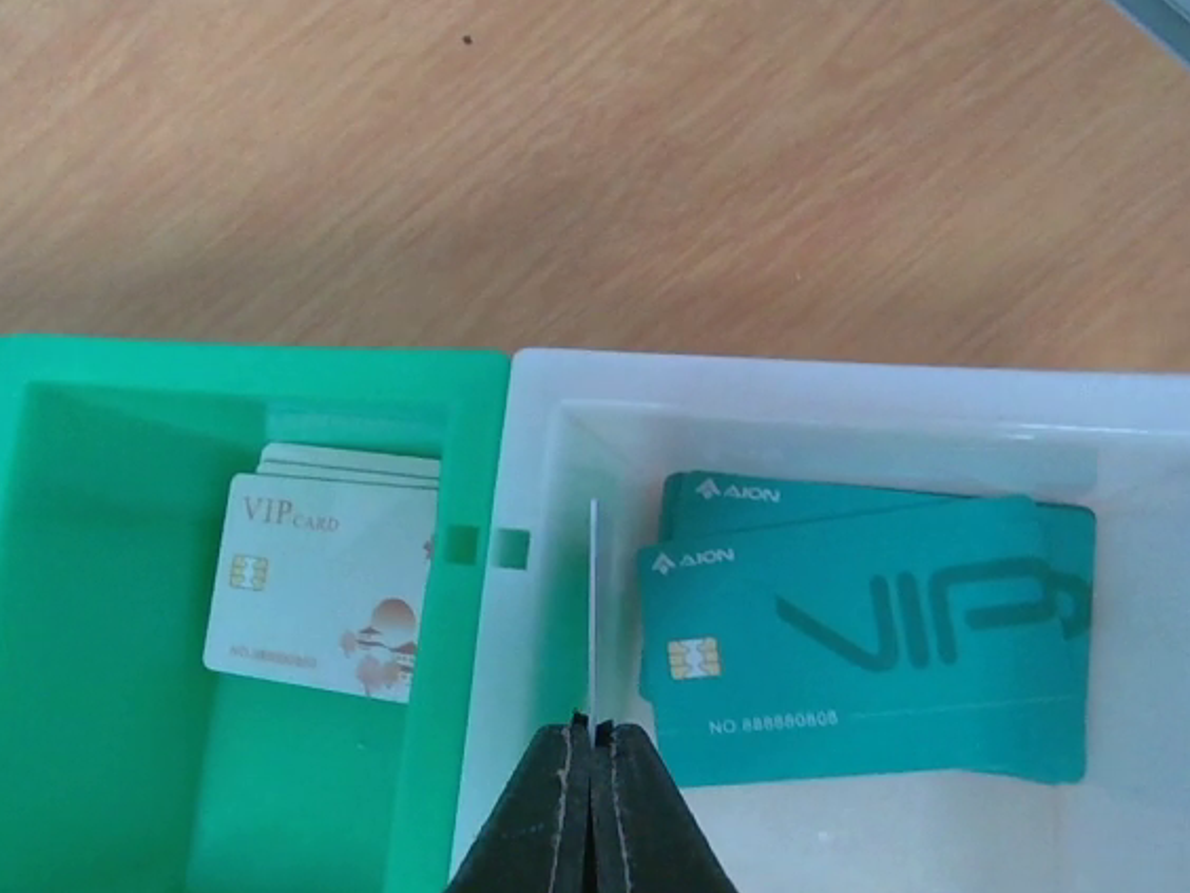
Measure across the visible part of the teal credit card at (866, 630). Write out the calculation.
True span ≈ 8.5 cm
Edge pixels: (645, 633), (1065, 629)
Span in pixels = √((1065 - 645)² + (633 - 629)²) = 420 px
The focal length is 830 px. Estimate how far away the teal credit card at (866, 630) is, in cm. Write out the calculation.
Depth = focal length · true span / span in pixels = 830 · 8.5 / 420 = 16.8 cm
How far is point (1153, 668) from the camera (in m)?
0.136
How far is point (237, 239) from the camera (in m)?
0.266
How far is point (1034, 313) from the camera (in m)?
0.197
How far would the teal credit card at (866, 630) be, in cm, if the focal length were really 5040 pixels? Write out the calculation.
Depth = focal length · true span / span in pixels = 5040 · 8.5 / 420 = 102.0 cm
